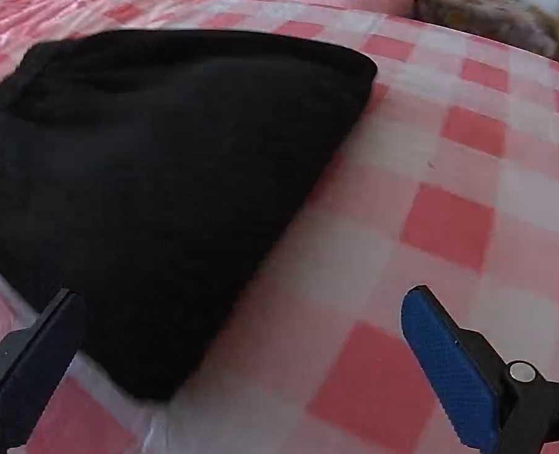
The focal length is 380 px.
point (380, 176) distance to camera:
0.239 m
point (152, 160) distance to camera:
0.195 m
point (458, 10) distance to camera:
1.094 m
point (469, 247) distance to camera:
0.201 m
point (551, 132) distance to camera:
0.256 m
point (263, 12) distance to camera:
0.423 m
